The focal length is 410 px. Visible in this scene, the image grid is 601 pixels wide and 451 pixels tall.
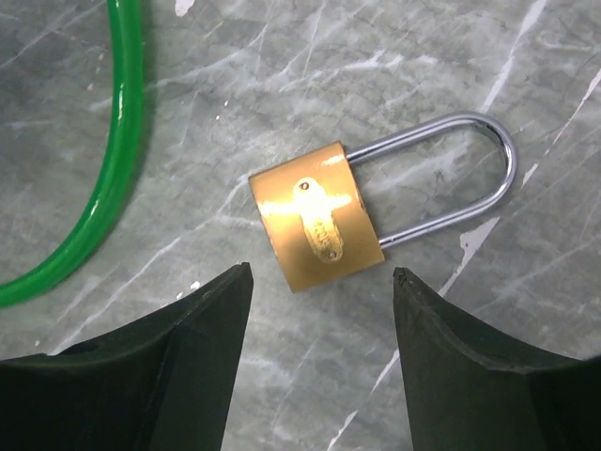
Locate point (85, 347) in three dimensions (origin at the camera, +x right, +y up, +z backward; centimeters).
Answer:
(-4.0, -2.3, -8.0)

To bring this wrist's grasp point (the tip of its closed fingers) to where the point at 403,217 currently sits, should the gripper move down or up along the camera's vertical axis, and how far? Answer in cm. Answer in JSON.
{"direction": "up", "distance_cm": 2.2}

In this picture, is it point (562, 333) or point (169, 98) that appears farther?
point (169, 98)

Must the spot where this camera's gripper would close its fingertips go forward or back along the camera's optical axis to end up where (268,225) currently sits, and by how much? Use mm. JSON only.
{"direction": "forward", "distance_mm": 32}

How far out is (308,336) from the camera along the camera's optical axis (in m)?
0.200

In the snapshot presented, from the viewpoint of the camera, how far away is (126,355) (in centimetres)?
7.1

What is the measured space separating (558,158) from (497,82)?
0.044m

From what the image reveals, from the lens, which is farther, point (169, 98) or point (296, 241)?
point (169, 98)

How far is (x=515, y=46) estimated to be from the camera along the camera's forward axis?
17.2 cm

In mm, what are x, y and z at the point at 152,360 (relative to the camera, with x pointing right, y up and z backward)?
(-26, -24, -74)

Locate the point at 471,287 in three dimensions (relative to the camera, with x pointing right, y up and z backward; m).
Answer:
(0.080, -0.029, -0.184)

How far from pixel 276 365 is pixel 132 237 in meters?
0.097

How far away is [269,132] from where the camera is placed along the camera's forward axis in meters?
0.196

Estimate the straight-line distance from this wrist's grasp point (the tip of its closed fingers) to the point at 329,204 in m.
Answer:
0.039

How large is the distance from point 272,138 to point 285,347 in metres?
0.102

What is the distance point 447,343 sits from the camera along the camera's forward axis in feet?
0.251

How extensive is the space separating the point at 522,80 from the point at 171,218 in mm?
177

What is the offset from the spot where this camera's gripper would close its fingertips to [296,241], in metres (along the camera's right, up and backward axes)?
(-0.009, 0.011, -0.032)

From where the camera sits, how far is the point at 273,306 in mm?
202

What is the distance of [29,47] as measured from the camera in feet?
0.706

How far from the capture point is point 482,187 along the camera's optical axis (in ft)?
0.590

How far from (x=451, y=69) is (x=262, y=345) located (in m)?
0.158

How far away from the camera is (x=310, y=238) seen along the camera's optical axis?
0.589ft

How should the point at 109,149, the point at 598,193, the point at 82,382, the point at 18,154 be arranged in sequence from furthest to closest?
the point at 18,154 → the point at 109,149 → the point at 598,193 → the point at 82,382

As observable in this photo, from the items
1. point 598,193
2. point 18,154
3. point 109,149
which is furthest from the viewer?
point 18,154

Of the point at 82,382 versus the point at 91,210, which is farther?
the point at 91,210
